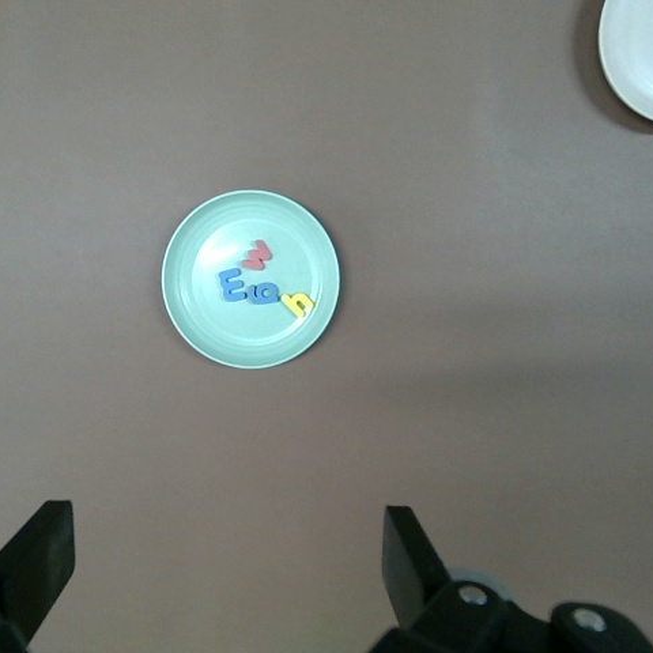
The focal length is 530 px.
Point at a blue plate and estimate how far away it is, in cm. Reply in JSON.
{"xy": [250, 271], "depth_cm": 60.9}
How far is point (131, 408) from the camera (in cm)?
64.4
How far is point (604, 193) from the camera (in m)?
0.581
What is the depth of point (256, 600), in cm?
67.0
